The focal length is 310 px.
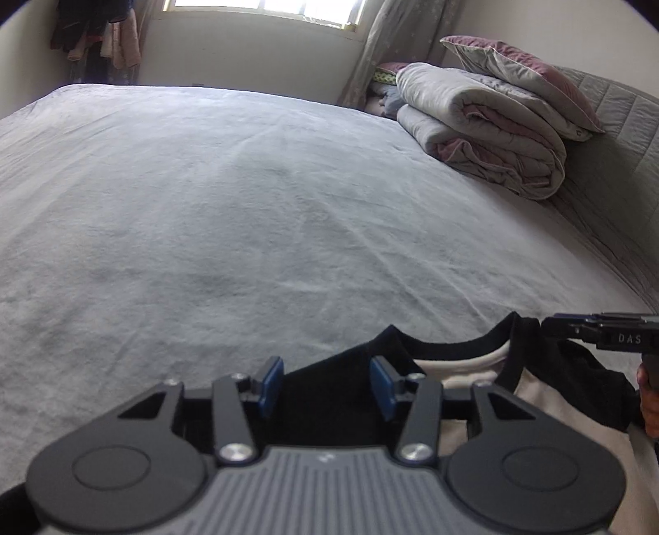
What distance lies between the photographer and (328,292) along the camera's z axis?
239mm

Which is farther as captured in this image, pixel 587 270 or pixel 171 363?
pixel 587 270

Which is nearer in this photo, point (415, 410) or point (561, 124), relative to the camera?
point (415, 410)

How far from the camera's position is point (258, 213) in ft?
0.99

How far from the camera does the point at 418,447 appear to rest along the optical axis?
6.2cm

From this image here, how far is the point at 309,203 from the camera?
34.3 centimetres

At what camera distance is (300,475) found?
54mm

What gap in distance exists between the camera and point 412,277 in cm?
28.4

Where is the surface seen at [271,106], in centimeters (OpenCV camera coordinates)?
(-15.6, -53.1, 76.5)

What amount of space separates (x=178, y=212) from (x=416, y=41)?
89.96 inches

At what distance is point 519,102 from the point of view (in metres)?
0.66

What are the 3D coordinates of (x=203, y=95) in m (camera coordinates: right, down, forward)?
(-0.389, -0.624, 0.784)

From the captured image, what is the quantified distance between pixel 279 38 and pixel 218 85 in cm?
53.6

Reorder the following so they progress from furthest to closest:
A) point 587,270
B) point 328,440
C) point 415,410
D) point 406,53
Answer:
point 406,53
point 587,270
point 328,440
point 415,410

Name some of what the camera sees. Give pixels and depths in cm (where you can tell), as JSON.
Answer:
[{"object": "folded quilt", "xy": [486, 127], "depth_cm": 67.6}, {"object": "padded headboard", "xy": [618, 144]}, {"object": "pillow", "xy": [523, 78], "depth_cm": 62.3}, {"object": "bed", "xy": [246, 205], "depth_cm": 30.7}]

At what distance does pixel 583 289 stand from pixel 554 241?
181 millimetres

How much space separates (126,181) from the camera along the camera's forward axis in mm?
292

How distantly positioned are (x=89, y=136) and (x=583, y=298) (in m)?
0.92
